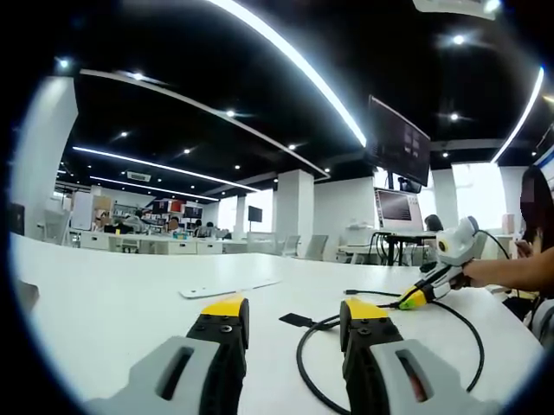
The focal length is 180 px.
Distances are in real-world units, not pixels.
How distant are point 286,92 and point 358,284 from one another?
2.618 metres

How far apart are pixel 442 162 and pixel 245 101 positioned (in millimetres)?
4790

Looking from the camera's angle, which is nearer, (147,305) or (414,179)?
(147,305)

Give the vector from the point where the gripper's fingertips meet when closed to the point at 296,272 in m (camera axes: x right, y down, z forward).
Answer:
(0.020, 0.164, 0.513)

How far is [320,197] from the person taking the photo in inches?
213.24

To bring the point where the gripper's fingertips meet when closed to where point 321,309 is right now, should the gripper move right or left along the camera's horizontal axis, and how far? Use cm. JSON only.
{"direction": "right", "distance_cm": 5.7}

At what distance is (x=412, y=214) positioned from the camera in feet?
2.846

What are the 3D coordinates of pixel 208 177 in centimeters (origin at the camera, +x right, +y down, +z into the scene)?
(-245.6, -105.2, 492.5)

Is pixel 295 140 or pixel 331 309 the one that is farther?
pixel 295 140

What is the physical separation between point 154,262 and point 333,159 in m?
4.204

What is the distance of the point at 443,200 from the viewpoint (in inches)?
137.15

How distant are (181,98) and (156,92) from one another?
752 millimetres

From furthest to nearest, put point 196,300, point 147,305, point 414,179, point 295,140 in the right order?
point 295,140, point 414,179, point 196,300, point 147,305

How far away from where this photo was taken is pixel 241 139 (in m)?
3.395

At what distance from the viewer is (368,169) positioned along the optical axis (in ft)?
14.932

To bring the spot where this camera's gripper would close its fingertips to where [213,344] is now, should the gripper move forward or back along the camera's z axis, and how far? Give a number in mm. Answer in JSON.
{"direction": "back", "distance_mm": 68}

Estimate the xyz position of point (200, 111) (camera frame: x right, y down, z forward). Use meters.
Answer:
(-1.538, -1.711, 2.457)

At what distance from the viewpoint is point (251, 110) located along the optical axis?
2.560 meters

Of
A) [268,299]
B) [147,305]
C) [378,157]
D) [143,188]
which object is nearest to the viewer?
[147,305]

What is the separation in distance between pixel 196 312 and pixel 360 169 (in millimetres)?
4926

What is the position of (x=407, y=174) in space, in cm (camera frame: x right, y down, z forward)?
(64.1, -21.7, 85.2)

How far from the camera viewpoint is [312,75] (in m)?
1.476

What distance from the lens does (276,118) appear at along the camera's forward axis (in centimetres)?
280.8

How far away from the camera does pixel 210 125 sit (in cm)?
286.6

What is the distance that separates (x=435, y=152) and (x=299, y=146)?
3240 millimetres

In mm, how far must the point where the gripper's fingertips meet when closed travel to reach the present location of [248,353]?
121
